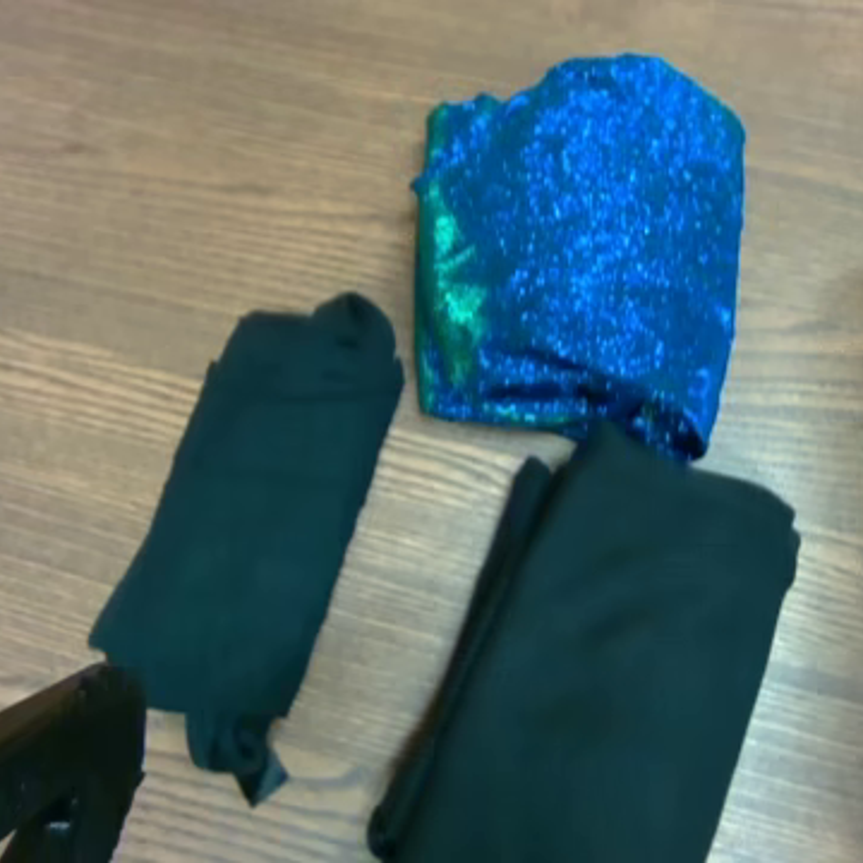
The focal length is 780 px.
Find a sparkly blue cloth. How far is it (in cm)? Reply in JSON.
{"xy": [583, 180], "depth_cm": 37.4}
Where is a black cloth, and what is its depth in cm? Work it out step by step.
Position in the image: (571, 756)
Edges: (463, 629), (740, 742)
Size in the image = sqrt((740 - 463)^2 + (742 - 629)^2) = 299 px
Real size: about 12.9 cm
Distance from the camera = focal length * real size / size in the image = 780 * 12.9 / 299 = 33.7 cm
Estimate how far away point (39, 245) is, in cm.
43.3
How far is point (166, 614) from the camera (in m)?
0.348
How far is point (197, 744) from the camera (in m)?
0.332
